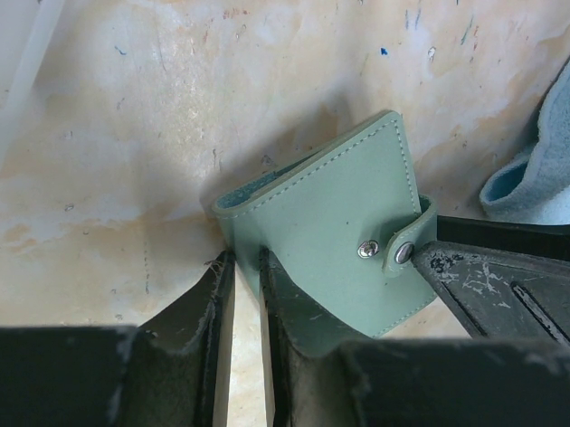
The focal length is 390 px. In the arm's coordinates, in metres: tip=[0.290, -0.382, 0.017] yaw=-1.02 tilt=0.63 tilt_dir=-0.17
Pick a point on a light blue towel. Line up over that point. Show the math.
Light blue towel: pixel (556, 187)
Spot straight below the gripper: (245, 260)
Gap right in the image ~ 0.164 m
Gap up in the image ~ 0.011 m
Image right, in the arm's axes = (cos(yaw), sin(yaw)) = (cos(-1.02), sin(-1.02)) = (0.523, -0.852)
Image up, in the arm's axes = (-sin(yaw), cos(yaw)) = (0.852, 0.523)
Move = gap right * image right + gap up * image up = 0.164 * (0.523, -0.852) + 0.011 * (0.852, 0.523) = (0.095, -0.134) m
Goal = tip + move = (0.290, -0.382) + (0.095, -0.134) = (0.385, -0.516) m
Distance to move = sqrt(0.095**2 + (-0.134)**2) = 0.164 m
Lined up before the move (within 0.02 m)? 0.164 >= 0.02, so no
